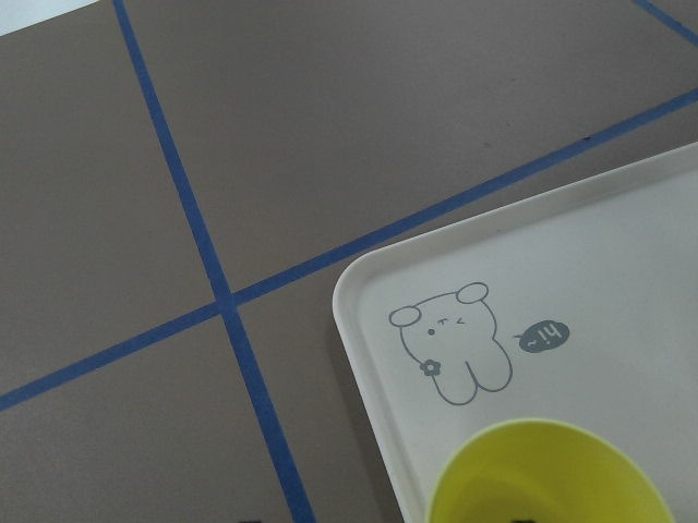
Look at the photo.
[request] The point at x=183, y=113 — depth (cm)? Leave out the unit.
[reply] 40.9
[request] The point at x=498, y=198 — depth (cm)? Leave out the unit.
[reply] 32.9
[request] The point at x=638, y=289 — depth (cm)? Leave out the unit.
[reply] 28.3
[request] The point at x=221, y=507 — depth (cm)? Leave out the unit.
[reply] 24.9
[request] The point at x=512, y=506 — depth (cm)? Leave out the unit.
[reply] 22.4
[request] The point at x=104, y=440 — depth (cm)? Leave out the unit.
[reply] 27.3
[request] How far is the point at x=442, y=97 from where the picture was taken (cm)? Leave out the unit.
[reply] 38.5
